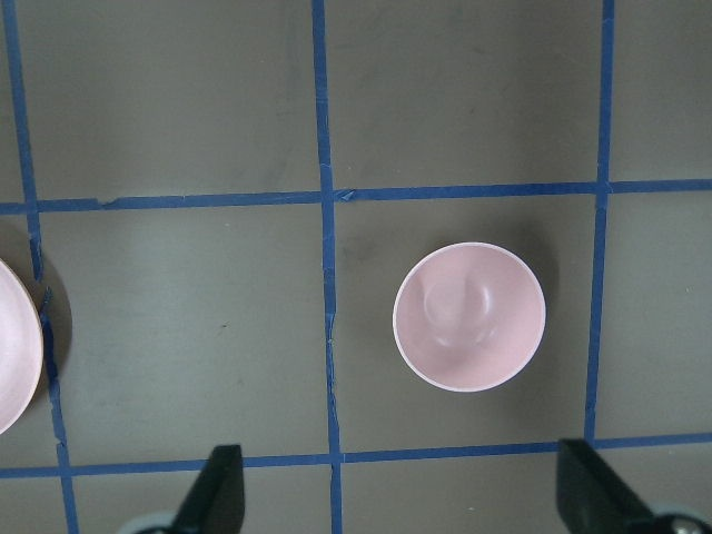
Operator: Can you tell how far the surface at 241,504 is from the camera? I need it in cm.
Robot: 14.5
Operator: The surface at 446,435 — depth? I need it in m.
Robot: 0.476
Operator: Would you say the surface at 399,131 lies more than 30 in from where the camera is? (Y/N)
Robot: N
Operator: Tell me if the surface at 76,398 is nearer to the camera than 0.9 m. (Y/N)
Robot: Y
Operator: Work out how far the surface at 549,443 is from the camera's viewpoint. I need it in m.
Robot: 0.482
